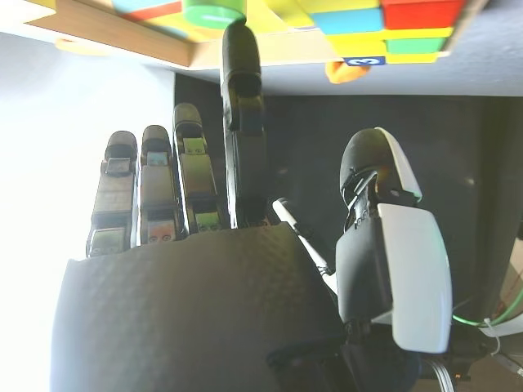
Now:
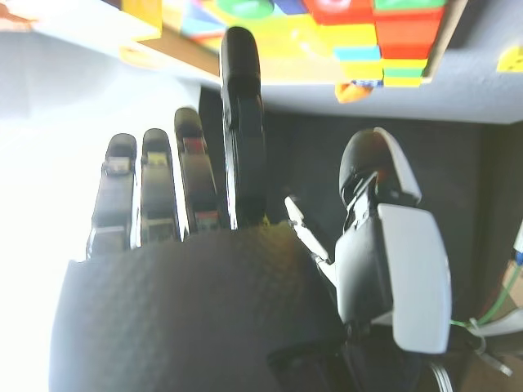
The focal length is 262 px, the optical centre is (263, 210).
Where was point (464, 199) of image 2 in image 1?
[474, 182]
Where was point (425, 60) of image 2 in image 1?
[446, 29]
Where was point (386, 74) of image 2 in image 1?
[391, 51]
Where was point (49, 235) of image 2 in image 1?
[14, 257]
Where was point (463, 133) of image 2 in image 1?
[474, 108]
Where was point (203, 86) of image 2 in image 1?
[176, 71]
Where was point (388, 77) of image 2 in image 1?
[393, 54]
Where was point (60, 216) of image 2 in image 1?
[23, 235]
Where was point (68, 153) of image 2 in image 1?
[22, 164]
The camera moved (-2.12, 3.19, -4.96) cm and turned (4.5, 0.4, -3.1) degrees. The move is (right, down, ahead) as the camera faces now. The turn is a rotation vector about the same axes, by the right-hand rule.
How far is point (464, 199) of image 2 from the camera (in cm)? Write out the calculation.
Match in image 1: (474, 182)
Lens distortion: too large to triangulate
Depth ≈ 61.2 cm
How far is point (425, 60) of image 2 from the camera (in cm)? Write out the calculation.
Match in image 1: (446, 29)
Lens distortion: too large to triangulate
Depth ≈ 16.9 cm
